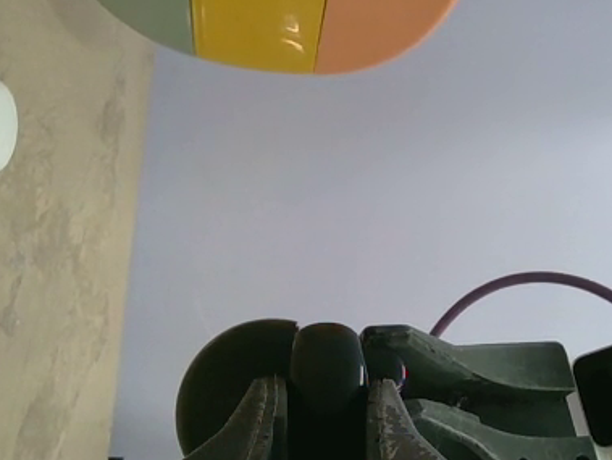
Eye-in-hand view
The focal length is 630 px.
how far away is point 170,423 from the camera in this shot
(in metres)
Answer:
roughly 0.802 m
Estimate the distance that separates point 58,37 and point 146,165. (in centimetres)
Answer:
roughly 34.1 cm
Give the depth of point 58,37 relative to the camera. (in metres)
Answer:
roughly 0.460 m
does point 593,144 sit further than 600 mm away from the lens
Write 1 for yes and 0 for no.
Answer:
1
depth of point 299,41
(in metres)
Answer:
roughly 0.419 m
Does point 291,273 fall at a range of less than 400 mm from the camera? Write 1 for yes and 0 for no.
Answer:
0
